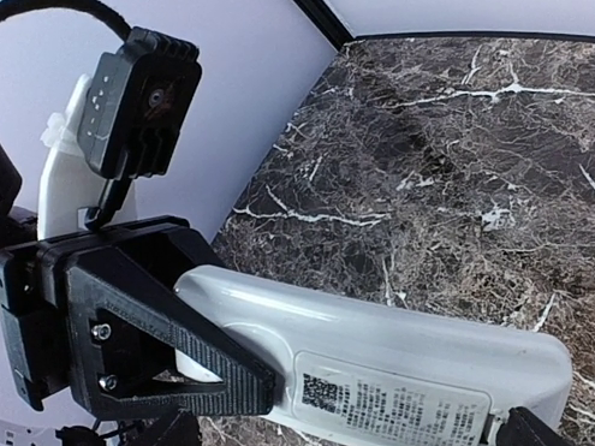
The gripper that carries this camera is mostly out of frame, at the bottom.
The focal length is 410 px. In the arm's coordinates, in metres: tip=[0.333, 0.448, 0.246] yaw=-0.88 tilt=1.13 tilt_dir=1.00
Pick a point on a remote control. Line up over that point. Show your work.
Remote control: pixel (397, 338)
Going straight down, the gripper lands at: (385, 437)
Error right in the image ≈ 0.010 m
Error up in the image ≈ 0.025 m
Image right, in the arm's axes = (cos(yaw), sin(yaw)) = (cos(-0.88), sin(-0.88)) = (0.637, -0.771)
Image up, in the arm's axes = (-sin(yaw), cos(yaw)) = (0.771, 0.637)
Move = error right * image right + error up * image up = 0.010 * (0.637, -0.771) + 0.025 * (0.771, 0.637) = (0.026, 0.008) m
New position = tip + move = (0.333, 0.448) + (0.026, 0.008) = (0.359, 0.456) m
Distance to move = sqrt(0.026^2 + 0.008^2) = 0.027 m
Lined up already (within 0.02 m)? 0.027 >= 0.02, so no
